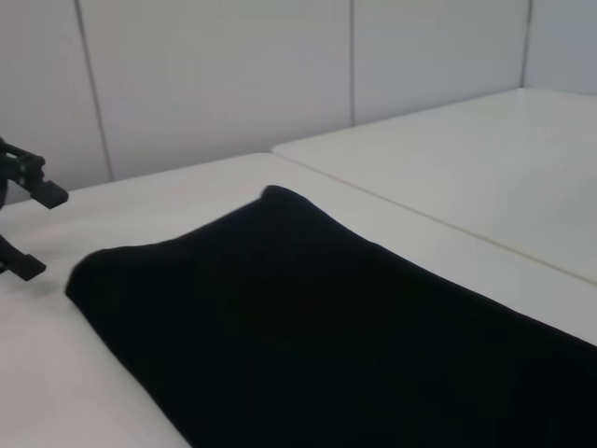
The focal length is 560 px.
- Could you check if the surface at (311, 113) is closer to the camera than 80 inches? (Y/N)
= Y
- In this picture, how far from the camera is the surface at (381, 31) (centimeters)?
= 94.4
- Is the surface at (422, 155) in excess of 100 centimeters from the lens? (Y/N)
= N
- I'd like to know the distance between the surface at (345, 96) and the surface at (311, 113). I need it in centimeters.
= 7.0
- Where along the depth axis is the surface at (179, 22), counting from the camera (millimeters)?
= 779
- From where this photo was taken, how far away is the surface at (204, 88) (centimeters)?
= 82.7
